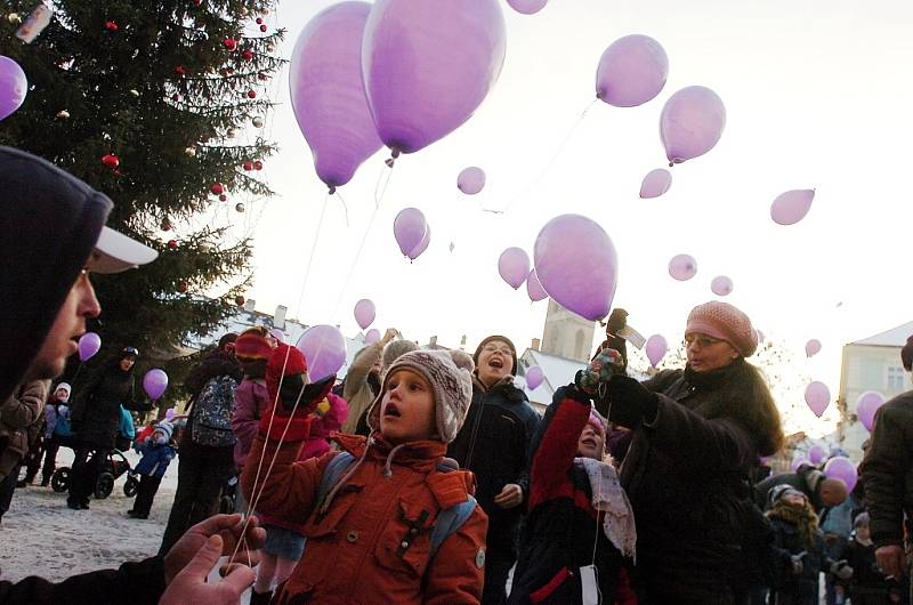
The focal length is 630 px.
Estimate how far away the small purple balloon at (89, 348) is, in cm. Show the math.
Endpoints: (87, 332), (87, 360)
True span ≈ 35.8 cm
Span in the image = 360 - 332 = 28 px
Depth = focal length · true span / span in the image = 630 · 35.8 / 28 = 805.5 cm
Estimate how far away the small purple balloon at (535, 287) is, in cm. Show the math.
Endpoints: (530, 271), (545, 298)
True span ≈ 32.1 cm
Span in the image = √((545 - 530)² + (298 - 271)²) = 31 px
Depth = focal length · true span / span in the image = 630 · 32.1 / 31 = 652.4 cm
